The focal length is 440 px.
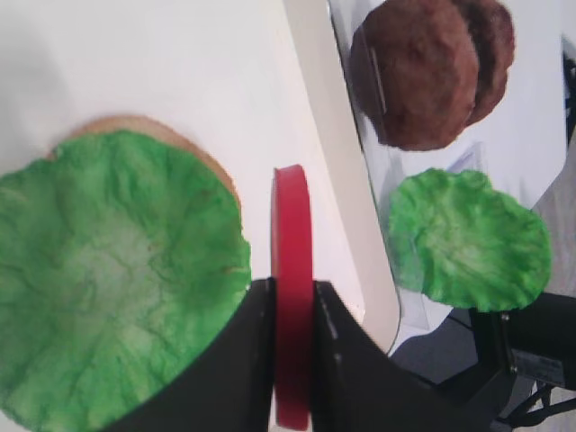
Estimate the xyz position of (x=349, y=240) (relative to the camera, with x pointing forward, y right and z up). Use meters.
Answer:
(0.312, 0.043, -0.032)

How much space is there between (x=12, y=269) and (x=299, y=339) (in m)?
0.112

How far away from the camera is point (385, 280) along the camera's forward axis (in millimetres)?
314

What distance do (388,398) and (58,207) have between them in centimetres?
13.8

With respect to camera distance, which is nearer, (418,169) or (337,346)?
(337,346)

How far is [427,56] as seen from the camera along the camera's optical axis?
0.769ft

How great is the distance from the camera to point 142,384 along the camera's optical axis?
0.618 feet

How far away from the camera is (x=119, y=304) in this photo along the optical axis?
17.9cm

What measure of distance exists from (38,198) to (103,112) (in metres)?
0.051

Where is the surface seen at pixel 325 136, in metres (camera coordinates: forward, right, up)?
(0.281, 0.023, 0.038)

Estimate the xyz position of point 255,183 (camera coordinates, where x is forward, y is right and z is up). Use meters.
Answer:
(0.250, -0.019, 0.007)

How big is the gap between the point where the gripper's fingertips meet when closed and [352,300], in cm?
21.1

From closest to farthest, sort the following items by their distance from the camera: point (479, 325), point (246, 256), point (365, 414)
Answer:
point (365, 414) → point (246, 256) → point (479, 325)

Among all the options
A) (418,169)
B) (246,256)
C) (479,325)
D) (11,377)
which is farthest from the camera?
(479,325)

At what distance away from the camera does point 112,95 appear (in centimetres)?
19.1

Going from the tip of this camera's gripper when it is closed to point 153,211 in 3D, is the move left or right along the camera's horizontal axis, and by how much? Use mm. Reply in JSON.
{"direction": "left", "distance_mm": 58}

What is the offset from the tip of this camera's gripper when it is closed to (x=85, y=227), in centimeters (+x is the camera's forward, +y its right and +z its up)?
(4.6, -7.8, 1.6)

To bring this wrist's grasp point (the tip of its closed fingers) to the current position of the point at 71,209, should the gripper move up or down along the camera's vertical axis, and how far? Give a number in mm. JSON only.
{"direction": "up", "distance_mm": 23}

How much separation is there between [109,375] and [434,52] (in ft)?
0.703

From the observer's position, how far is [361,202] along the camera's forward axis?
293 mm

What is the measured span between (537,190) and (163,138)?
0.535 m

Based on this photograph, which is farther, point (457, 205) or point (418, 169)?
point (418, 169)

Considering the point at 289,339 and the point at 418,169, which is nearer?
the point at 289,339

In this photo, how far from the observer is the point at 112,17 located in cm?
18.8

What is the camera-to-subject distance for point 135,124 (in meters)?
0.181

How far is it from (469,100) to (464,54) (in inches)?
0.91

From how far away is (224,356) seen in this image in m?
0.080
